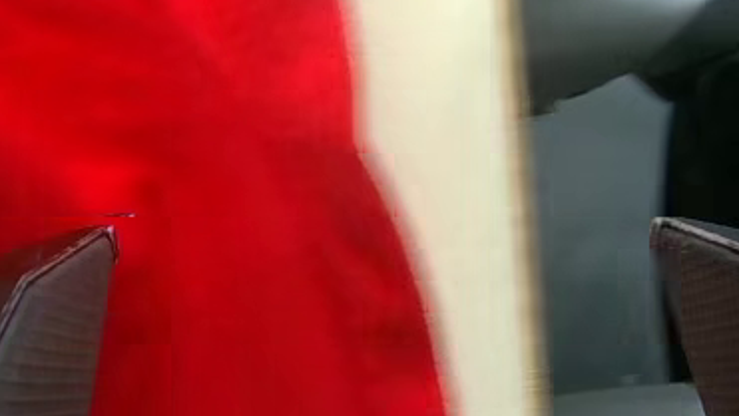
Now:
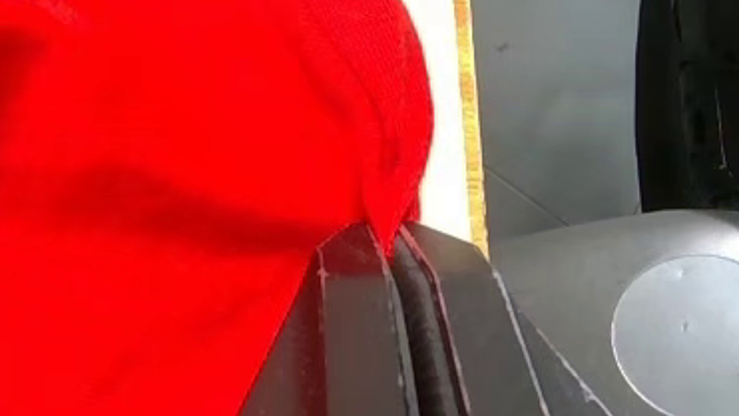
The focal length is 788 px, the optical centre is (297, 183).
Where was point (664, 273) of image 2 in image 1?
out of view
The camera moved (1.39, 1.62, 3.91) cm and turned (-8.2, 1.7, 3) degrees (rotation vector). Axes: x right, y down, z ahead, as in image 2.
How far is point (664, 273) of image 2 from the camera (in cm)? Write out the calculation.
Match in image 1: out of view, so can't triangulate
Depth: about 25.3 cm
